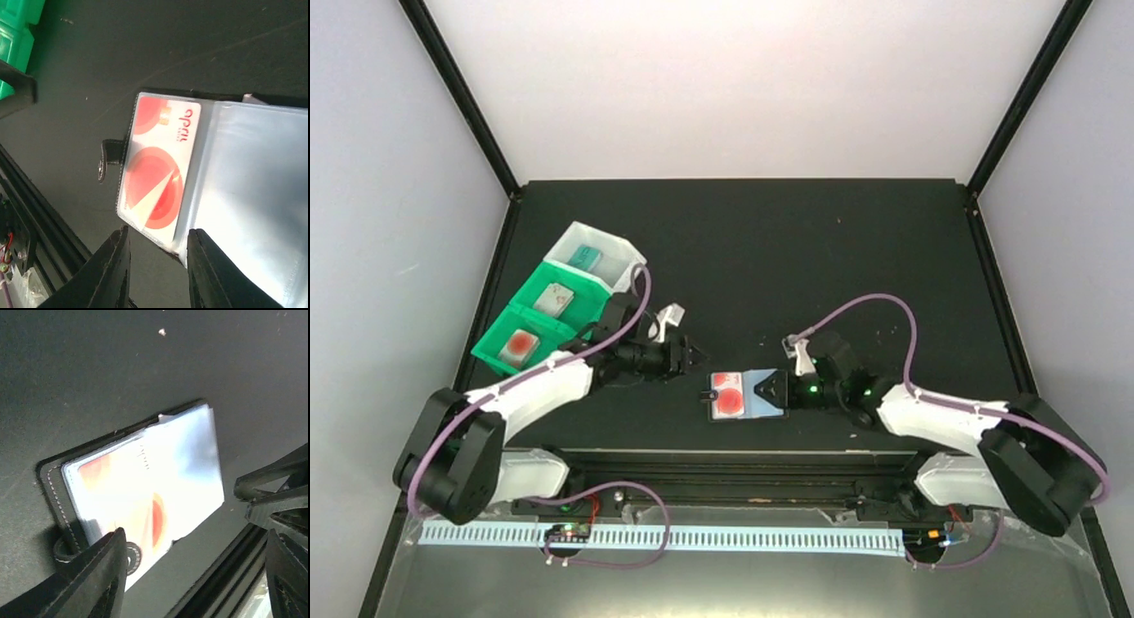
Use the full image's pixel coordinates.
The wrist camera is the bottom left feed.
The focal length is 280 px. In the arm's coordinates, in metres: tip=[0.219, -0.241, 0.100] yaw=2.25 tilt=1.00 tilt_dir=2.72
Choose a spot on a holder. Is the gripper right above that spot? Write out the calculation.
Holder: pixel (145, 481)
Going straight down, the gripper lands at: (63, 506)
Error right in the picture ≈ 0.055 m
Error up in the picture ≈ 0.007 m
Picture right, in the arm's axes = (cos(yaw), sin(yaw)) = (cos(2.25), sin(2.25)) = (-0.628, 0.778)
Picture up, in the arm's axes = (-sin(yaw), cos(yaw)) = (-0.778, -0.628)
Move = error right × picture right + error up × picture up = 0.055 × (-0.628, 0.778) + 0.007 × (-0.778, -0.628) = (-0.040, 0.038) m
New position = tip + move = (0.219, -0.241) + (-0.040, 0.038) = (0.179, -0.203) m
Distance to move = √((-0.040)² + 0.038²) = 0.055 m
Lined up (within 0.02 m)? 0.055 ≥ 0.02, so no
